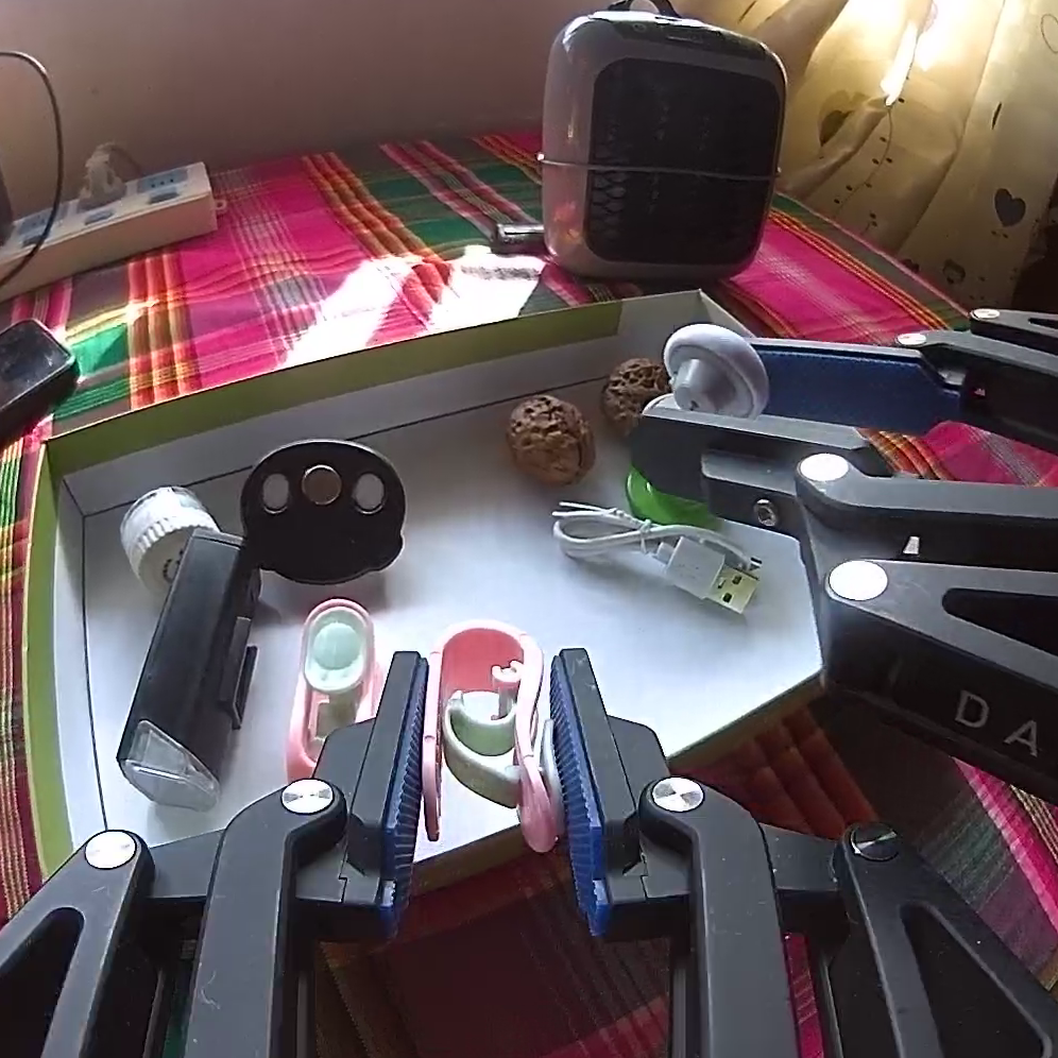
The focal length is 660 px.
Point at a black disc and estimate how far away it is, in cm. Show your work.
Position in the image: (322, 510)
Endpoints: (240, 512), (405, 512)
Size in pixels = 405 - 240 = 165 px
True size ≈ 4.7 cm
Depth = focal length * true size / size in pixels = 660 * 4.7 / 165 = 18.8 cm
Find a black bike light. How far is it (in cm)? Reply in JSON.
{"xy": [191, 653], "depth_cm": 13.2}
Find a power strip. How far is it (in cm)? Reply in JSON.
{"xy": [106, 238], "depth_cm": 30.6}
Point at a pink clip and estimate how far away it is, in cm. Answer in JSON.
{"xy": [487, 662], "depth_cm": 11.8}
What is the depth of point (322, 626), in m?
0.146
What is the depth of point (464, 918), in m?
0.123
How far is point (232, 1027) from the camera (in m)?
0.042
